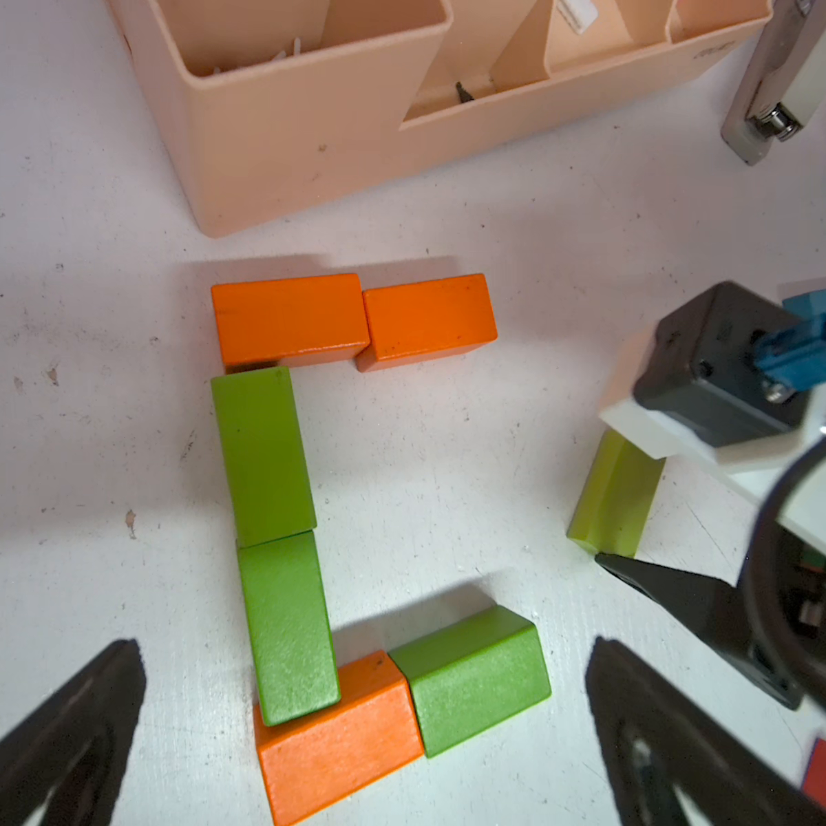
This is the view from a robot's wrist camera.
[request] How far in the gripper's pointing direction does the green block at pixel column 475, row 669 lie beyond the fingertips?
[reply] Roughly 0.058 metres
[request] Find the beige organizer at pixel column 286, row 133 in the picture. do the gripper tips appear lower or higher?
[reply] Lower
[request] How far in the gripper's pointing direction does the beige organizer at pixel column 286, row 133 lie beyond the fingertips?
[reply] Roughly 0.109 metres
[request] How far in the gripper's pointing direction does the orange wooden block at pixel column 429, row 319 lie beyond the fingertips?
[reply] Roughly 0.125 metres
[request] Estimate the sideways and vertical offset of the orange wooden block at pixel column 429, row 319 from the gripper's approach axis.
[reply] 0.029 metres right; 0.031 metres up
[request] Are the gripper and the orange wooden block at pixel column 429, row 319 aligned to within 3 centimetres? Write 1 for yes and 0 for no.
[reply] 0
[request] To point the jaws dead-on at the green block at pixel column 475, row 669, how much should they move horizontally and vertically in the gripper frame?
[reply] 0.046 metres right; 0.083 metres down
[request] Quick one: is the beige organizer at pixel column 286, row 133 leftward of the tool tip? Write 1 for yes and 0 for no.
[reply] 1
